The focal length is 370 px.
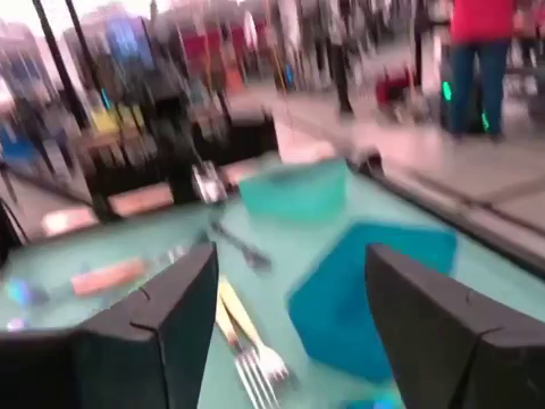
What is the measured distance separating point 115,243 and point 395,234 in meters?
0.508

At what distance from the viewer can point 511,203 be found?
2116mm

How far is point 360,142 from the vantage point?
358.8 centimetres

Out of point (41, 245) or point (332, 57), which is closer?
point (41, 245)

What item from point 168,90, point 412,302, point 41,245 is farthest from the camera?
point 41,245

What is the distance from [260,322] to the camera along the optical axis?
0.434 meters

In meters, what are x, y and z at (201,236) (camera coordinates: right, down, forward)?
(-0.127, 0.058, 0.654)

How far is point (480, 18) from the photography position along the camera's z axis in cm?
267.1

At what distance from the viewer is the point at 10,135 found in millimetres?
2490

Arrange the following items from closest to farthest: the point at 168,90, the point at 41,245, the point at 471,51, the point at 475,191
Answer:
the point at 168,90 → the point at 41,245 → the point at 475,191 → the point at 471,51

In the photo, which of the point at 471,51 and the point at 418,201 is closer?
the point at 418,201

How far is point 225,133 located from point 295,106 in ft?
14.634

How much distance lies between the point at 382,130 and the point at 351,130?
1.066ft

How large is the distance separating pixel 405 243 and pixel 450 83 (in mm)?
3230

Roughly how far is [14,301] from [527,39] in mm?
3492

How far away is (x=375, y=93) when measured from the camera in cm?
482.6

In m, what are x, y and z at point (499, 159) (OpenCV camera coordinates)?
(1.596, -0.316, 2.675)

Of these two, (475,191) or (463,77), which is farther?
(463,77)

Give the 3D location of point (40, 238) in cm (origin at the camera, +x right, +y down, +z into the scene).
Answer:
(-48.9, 7.1, 74.6)

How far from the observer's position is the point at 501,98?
2.922 metres

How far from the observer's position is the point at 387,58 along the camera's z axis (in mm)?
4805

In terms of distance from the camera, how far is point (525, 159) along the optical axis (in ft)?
8.536

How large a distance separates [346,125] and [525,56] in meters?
1.701
